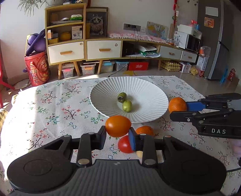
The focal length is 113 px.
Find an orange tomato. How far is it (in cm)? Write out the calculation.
Pixel: (117, 126)
Opposite edges: (105, 126), (130, 126)
Apparent size = 130 - 105 = 25 px
Actual size ≈ 3.3 cm
Distance = focal length · actual size / apparent size = 113 · 3.3 / 25 = 14.9 cm
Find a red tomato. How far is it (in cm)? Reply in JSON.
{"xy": [124, 144], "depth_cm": 19.3}
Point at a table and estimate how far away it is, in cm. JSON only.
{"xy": [52, 108], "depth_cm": 27.9}
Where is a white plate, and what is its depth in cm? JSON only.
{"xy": [150, 108], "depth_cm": 28.3}
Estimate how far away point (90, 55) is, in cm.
104.3
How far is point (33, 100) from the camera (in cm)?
28.4
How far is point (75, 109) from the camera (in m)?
0.290
